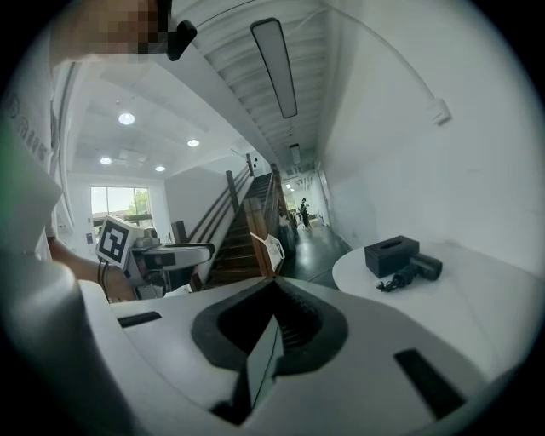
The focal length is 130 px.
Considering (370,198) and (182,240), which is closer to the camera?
(370,198)

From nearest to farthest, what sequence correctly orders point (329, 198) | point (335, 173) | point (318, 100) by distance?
1. point (318, 100)
2. point (335, 173)
3. point (329, 198)

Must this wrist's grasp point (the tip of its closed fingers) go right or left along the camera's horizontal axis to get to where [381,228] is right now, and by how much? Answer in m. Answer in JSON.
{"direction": "right", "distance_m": 1.033}

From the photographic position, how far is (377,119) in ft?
2.110

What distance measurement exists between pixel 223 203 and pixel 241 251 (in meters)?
1.377

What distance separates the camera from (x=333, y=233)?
11.966 ft

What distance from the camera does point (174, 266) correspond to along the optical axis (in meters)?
0.160

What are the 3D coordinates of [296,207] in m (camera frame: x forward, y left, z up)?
(6.040, -1.048, 0.354)

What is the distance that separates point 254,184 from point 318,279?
418.7cm

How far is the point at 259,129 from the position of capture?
2040 millimetres

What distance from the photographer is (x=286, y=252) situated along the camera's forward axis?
8.720 ft

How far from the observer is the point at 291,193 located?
6208 mm

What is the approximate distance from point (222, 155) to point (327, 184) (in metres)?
5.436

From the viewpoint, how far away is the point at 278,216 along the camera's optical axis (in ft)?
9.654

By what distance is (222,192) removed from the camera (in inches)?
130.39

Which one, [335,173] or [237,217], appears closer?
[335,173]

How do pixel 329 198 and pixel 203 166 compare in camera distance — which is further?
pixel 329 198

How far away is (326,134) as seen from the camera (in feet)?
6.337

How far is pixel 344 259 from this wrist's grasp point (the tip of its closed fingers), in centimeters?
68.6

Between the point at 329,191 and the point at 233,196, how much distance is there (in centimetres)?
267.5

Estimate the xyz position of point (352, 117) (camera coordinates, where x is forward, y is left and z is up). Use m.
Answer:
(0.947, -0.751, 0.939)

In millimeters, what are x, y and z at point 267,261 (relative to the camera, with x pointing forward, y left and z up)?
(1382, 76, -524)

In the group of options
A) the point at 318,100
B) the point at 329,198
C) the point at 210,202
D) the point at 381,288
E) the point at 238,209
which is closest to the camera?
the point at 381,288

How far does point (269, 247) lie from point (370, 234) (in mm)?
1186

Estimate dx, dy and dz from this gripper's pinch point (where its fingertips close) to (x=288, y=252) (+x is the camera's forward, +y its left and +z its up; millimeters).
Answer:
(2558, -295, -748)

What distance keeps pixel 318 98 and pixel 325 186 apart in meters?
2.349

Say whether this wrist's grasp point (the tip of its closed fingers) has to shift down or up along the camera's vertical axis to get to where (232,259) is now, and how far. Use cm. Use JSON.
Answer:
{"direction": "down", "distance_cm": 75.7}
